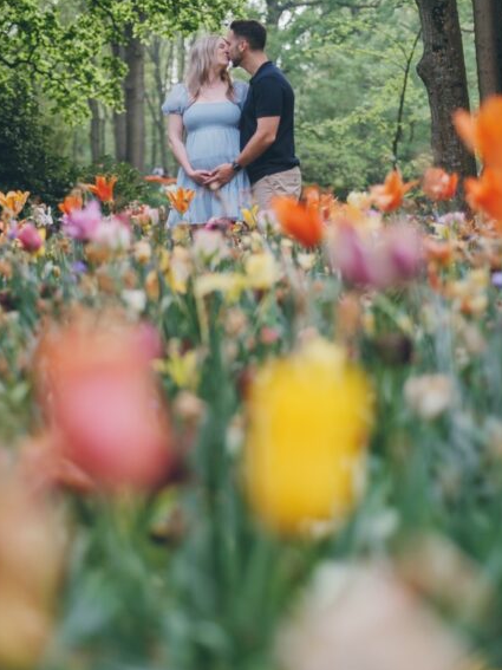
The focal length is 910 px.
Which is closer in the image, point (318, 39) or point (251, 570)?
point (251, 570)

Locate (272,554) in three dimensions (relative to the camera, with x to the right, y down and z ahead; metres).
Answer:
(0.02, 0.16, 0.68)

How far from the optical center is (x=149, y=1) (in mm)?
12033

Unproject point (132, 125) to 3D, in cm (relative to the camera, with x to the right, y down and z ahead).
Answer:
(-255, -451, 1939)

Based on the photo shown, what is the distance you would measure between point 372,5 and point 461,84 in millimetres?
18459

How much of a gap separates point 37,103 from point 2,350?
45.7ft

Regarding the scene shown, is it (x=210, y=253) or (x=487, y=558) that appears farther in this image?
(x=210, y=253)

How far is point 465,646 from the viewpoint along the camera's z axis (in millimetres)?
639

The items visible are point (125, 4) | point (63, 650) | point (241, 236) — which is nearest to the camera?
point (63, 650)

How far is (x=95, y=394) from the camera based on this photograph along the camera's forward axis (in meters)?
0.60

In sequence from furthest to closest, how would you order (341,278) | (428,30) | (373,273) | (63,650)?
(428,30) → (341,278) → (373,273) → (63,650)

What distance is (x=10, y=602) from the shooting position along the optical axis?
23.5 inches

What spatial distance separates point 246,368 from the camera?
134cm

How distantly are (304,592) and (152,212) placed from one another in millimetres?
3373

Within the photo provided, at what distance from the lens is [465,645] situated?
2.10 ft

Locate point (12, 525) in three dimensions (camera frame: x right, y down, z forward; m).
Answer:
(-0.16, 0.13, 0.60)

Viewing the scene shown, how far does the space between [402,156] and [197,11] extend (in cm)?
1552

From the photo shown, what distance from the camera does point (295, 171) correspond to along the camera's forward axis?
18.3ft

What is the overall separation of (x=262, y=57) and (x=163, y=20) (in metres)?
7.22

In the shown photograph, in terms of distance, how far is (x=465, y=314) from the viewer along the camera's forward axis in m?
1.46

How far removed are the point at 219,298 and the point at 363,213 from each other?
600 mm

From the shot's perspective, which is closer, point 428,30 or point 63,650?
point 63,650

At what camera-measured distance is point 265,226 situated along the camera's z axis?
2937mm
